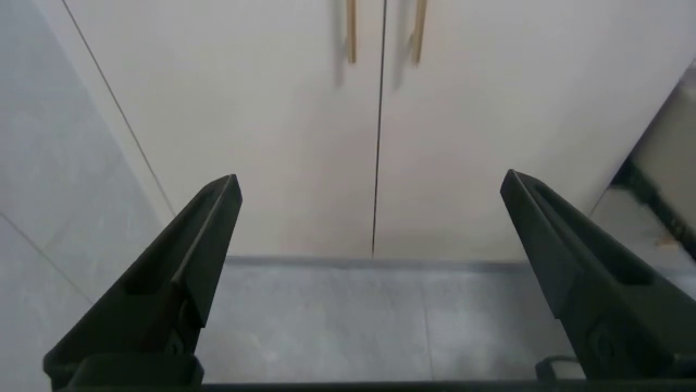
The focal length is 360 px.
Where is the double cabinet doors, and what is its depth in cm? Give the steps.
Pixel: (488, 130)
Edge pixels: (133, 130), (643, 130)
Size in pixels = 643 - 133 = 510 px
Actual size ≈ 76.9 cm
Distance = focal length · actual size / size in pixels = 360 · 76.9 / 510 = 54.3 cm
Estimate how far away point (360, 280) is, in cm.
83.7
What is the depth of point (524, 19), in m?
0.420
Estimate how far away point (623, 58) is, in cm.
44.8
